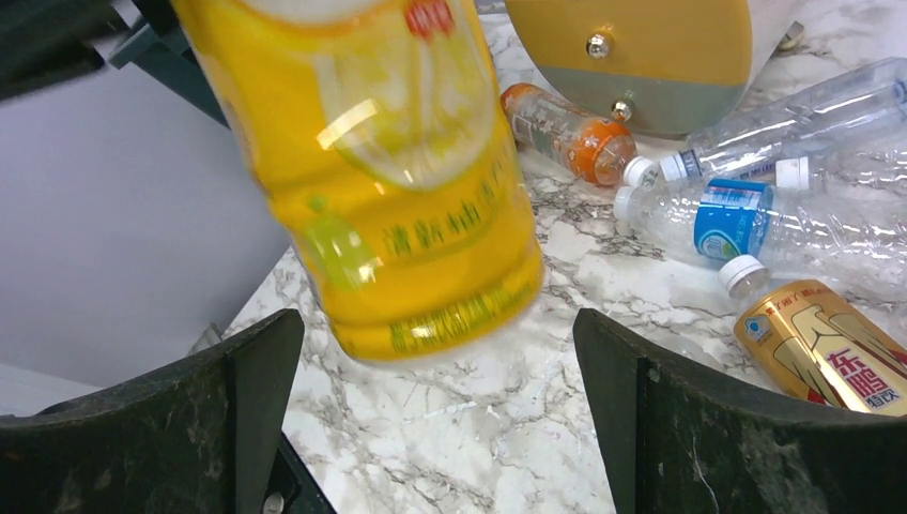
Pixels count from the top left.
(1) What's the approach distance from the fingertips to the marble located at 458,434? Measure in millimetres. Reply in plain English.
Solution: Projected onto the approach axis, the distance from the fingertips to the marble located at 458,434 comes to 73 millimetres.
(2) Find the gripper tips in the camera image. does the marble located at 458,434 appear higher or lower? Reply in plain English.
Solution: In the camera image, the marble located at 458,434 appears lower than the gripper tips.
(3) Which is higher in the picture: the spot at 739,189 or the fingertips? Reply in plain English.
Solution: In the picture, the spot at 739,189 appears higher than the fingertips.
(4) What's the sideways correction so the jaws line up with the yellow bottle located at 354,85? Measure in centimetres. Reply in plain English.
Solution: Measured left/right from the fingertips, the yellow bottle located at 354,85 sits 1.3 centimetres to the left.
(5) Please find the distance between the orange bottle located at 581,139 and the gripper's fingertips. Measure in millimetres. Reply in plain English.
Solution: The separation between the fingertips and the orange bottle located at 581,139 measures 359 millimetres.
